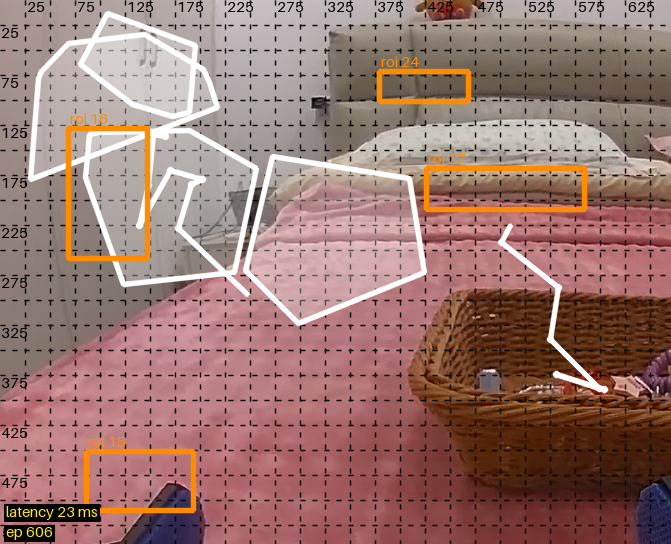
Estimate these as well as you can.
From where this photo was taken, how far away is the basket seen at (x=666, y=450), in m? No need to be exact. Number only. 0.2
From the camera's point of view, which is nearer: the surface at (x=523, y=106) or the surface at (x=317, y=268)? surface at (x=317, y=268)
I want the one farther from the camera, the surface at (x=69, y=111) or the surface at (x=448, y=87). surface at (x=448, y=87)
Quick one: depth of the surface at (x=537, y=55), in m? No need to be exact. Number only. 1.6
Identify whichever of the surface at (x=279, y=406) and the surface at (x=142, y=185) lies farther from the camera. surface at (x=142, y=185)
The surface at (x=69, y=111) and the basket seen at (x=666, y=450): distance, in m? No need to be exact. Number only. 1.5
